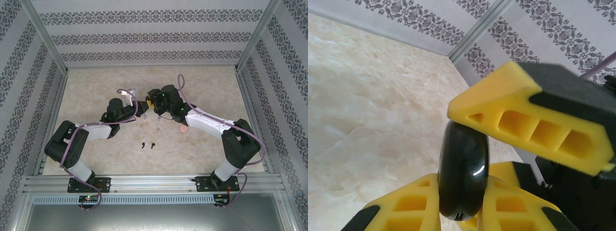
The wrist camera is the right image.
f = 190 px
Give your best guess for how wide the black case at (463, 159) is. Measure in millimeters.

Around 20 millimeters across.

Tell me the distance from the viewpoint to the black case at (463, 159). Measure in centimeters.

7.2 centimeters from the camera.

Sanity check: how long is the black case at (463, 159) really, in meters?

I'd put the black case at (463, 159) at 0.040 meters.

